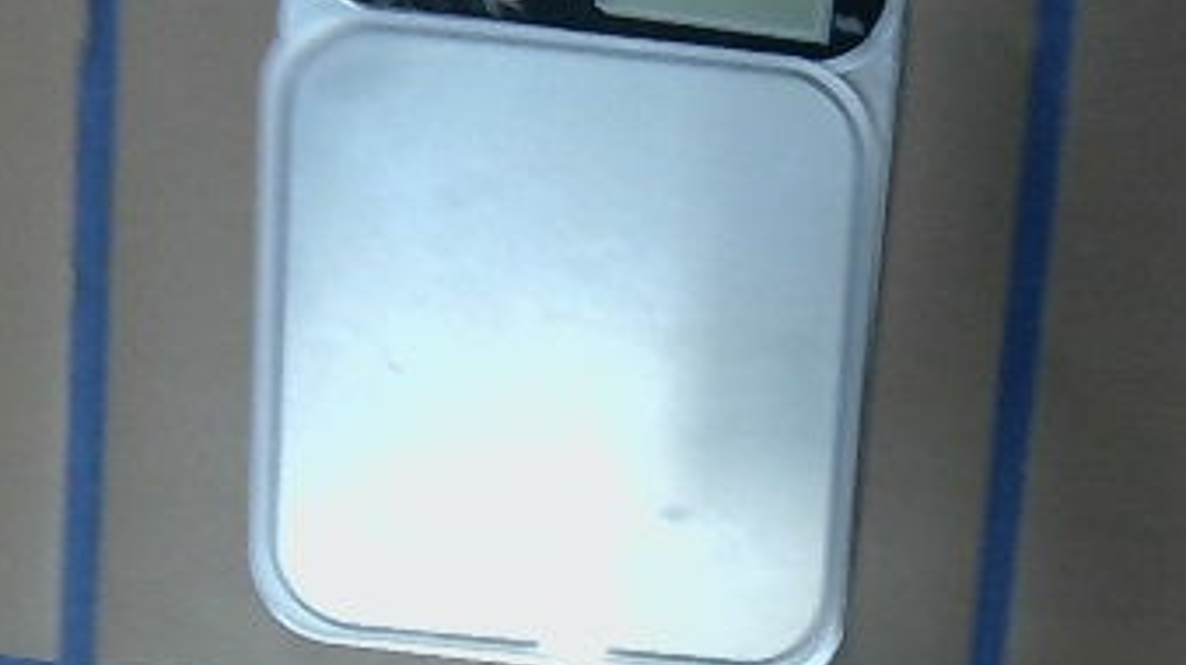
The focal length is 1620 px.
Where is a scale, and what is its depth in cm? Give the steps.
Position in the image: (582, 96)
Edges: (262, 203), (875, 267)
Size in the image = sqrt((875 - 262)**2 + (267 - 203)**2) = 616 px
Real size ~ 14.2 cm
Depth = focal length * real size / size in the image = 1620 * 14.2 / 616 = 37.3 cm
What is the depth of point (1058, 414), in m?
0.421
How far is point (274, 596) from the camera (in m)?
0.387
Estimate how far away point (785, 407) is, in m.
0.384
